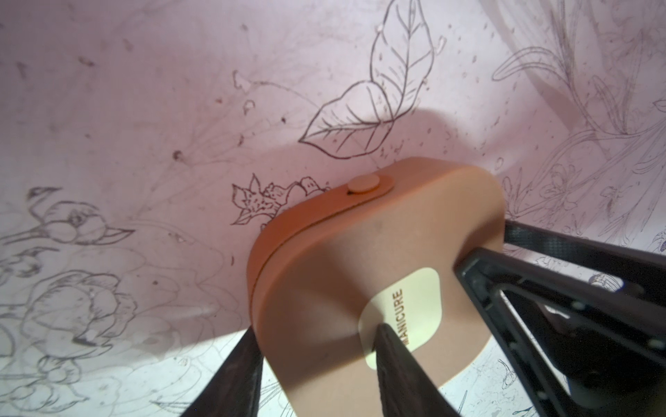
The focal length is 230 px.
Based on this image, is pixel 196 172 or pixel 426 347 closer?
pixel 196 172

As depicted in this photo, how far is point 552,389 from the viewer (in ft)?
0.272

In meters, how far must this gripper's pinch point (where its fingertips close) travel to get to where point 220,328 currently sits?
0.042

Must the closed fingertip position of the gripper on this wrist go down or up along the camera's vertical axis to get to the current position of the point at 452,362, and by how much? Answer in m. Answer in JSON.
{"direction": "down", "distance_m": 0.025}

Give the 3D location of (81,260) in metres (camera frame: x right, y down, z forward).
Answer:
(-0.075, 0.016, 0.073)

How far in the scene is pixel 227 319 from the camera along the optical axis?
0.316 ft

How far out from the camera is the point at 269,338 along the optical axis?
0.239 feet

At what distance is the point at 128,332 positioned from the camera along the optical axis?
8.4 cm

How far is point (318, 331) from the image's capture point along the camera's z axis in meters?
0.079

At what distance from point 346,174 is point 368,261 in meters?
0.034

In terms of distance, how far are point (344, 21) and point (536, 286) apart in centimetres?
11.1

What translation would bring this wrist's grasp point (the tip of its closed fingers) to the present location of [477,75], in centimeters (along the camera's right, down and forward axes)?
(7.0, -10.5, 0.9)

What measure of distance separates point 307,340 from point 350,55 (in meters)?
0.093

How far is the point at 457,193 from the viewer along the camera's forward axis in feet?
0.285

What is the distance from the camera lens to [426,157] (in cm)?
10.0

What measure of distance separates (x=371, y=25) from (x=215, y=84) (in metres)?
0.057

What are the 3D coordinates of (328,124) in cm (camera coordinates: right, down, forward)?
(0.3, -2.8, 8.7)

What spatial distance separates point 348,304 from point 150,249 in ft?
0.227

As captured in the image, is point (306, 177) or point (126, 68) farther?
point (306, 177)

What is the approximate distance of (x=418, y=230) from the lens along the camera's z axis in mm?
85

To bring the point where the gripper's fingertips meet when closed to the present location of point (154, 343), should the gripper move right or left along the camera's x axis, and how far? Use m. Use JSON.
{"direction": "left", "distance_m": 0.064}

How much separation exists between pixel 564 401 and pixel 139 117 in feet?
0.543

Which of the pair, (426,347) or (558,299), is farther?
(426,347)

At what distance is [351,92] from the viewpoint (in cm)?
8.6

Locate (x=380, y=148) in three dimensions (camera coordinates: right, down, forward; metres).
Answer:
(0.025, -0.022, 0.098)
